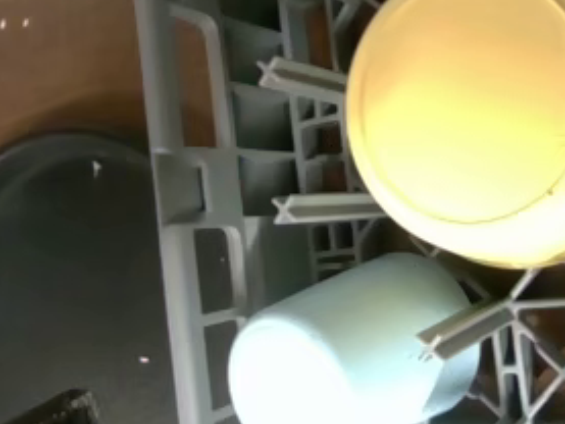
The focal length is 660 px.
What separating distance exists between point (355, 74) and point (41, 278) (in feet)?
1.115

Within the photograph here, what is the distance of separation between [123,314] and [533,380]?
0.268 meters

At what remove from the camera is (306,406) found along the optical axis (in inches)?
9.24

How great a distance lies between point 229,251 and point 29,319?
0.262m

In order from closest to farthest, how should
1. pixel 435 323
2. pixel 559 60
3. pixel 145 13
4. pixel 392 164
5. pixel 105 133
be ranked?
pixel 559 60
pixel 392 164
pixel 435 323
pixel 145 13
pixel 105 133

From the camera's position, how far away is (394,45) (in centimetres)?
22.1

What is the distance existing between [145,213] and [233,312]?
0.152 metres

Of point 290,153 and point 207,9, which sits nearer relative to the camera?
point 207,9

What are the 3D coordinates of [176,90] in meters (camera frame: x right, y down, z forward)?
(-0.043, -0.051, 0.288)

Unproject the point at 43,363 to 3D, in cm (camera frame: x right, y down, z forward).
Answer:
(-16.0, 10.4, 50.0)

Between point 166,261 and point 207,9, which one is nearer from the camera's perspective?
point 166,261

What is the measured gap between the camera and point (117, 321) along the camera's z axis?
1.480 feet

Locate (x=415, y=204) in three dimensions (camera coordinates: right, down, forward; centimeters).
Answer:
(4.5, -0.2, 21.9)

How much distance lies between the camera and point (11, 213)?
51.9cm

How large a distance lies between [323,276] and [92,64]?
0.762 feet

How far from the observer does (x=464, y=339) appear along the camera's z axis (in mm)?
233

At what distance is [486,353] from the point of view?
29.2 cm

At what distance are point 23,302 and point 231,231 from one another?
267 millimetres

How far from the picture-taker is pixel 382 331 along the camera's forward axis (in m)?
0.246

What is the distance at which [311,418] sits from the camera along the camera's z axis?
0.767ft

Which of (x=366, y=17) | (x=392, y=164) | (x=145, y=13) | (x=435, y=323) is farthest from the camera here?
(x=366, y=17)

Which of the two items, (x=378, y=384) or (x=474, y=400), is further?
(x=474, y=400)

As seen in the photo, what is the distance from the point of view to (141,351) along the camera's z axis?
1.437 ft
